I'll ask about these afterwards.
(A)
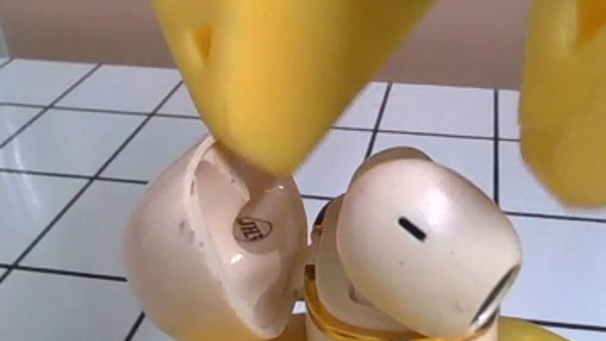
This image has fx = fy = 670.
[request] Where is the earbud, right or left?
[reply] right
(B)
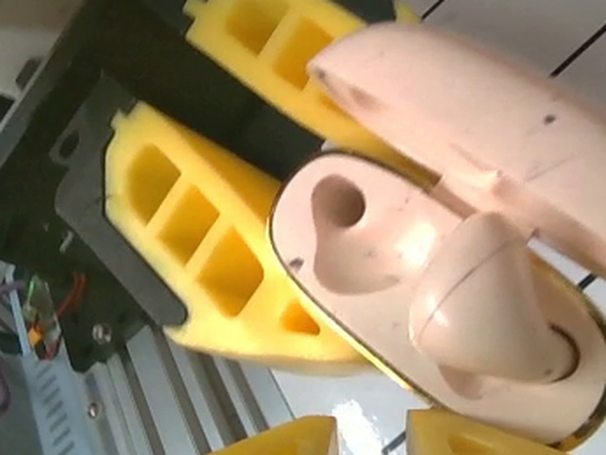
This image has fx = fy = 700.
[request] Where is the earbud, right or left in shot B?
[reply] right
